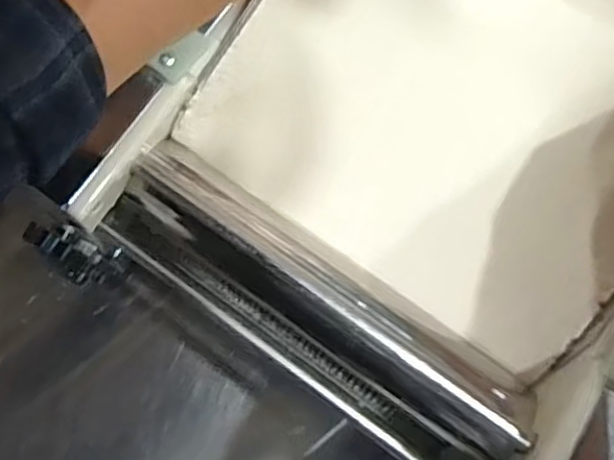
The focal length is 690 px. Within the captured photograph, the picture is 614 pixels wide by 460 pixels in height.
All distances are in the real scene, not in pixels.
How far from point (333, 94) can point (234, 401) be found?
390 millimetres

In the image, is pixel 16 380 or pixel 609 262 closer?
pixel 609 262

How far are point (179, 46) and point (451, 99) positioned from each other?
7.63 inches

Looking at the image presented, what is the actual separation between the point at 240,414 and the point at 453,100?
0.420 m

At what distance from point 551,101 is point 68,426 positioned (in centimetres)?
56.6

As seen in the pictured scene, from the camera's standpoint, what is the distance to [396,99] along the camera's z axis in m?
0.497

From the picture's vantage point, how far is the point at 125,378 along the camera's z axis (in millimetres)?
750

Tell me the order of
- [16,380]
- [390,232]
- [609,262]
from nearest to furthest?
1. [609,262]
2. [390,232]
3. [16,380]

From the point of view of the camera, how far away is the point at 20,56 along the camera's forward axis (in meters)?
0.310

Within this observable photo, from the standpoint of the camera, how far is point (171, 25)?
36.5 cm

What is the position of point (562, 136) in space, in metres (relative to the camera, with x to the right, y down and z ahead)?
(0.167, -0.065, 0.486)

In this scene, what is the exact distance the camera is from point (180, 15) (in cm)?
36.2

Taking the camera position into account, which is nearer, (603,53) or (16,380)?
(603,53)

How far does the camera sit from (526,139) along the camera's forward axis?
0.491 meters

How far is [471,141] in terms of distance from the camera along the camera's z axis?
49.9 centimetres

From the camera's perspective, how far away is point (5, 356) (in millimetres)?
728

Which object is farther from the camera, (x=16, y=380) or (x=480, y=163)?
(x=16, y=380)

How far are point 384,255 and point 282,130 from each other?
11.8 cm

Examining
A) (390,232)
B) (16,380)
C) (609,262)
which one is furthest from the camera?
(16,380)

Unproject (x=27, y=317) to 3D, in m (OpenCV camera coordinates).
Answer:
(-0.307, 0.097, 0.738)

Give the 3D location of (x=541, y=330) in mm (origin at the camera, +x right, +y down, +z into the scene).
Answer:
(149, 62, 492)

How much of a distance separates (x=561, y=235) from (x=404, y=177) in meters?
0.106

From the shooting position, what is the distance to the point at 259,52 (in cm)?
47.4
